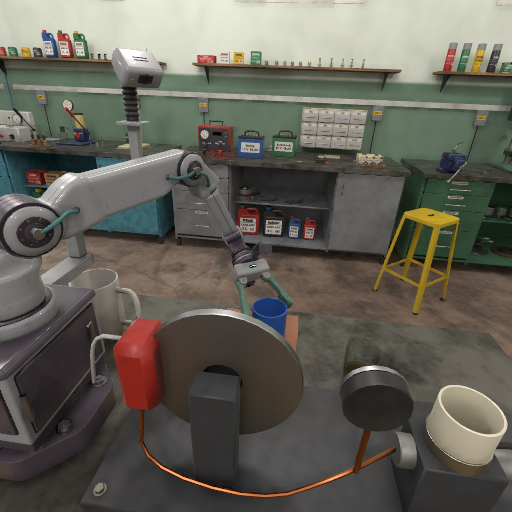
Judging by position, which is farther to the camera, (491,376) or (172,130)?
(172,130)

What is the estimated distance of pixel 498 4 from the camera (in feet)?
8.392

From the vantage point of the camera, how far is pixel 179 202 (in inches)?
114.94

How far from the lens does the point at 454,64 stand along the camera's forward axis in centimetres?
276.9

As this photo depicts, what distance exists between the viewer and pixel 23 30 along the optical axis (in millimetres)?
3091

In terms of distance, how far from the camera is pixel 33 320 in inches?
18.07

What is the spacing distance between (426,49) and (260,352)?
3320 millimetres

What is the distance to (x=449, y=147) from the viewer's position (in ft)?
10.007

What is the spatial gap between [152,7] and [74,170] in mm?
1837

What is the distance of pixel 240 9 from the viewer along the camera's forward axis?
2797 millimetres

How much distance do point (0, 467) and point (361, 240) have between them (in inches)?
108.03

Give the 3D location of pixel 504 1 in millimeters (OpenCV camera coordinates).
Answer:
(1954, -2001, 2545)

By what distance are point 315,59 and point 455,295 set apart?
2.329 meters

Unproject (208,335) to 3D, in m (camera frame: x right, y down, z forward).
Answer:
(-0.062, 0.104, 0.424)

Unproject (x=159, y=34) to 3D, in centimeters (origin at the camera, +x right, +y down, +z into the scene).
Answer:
(-88.2, -202.4, 295.8)

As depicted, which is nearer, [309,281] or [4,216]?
[4,216]

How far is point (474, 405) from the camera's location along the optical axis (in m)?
0.432

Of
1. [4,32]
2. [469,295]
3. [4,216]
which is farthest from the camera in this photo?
[4,32]

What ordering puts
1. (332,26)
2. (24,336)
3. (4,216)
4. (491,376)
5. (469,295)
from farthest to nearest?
1. (332,26)
2. (469,295)
3. (491,376)
4. (24,336)
5. (4,216)

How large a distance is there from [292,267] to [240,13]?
2.252 meters

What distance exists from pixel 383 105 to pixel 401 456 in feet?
10.368

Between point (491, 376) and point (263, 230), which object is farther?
point (263, 230)

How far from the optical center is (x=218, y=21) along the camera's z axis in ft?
9.369
